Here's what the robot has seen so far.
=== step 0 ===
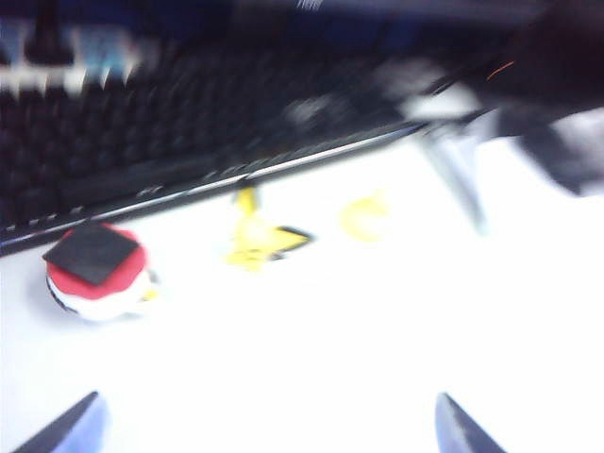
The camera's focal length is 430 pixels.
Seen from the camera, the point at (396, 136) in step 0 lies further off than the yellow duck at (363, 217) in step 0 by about 68 mm.
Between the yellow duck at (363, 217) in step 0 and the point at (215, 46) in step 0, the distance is 241 mm.
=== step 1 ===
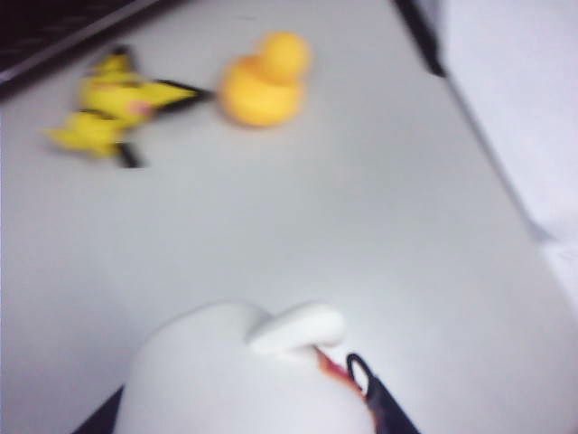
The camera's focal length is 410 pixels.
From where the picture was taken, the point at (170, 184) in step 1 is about 216 mm away.
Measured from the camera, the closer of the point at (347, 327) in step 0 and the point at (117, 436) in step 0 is the point at (117, 436) in step 0.
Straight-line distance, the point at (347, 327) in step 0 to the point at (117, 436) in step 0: 157 mm.
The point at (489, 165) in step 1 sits 273 mm from the camera.
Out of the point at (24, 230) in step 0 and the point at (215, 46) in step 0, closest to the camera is the point at (24, 230) in step 0.
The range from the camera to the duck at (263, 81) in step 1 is 219 mm.
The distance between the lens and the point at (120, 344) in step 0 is 259 mm.
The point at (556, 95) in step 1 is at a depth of 307 mm.
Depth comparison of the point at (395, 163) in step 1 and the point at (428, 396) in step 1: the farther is the point at (395, 163) in step 1.
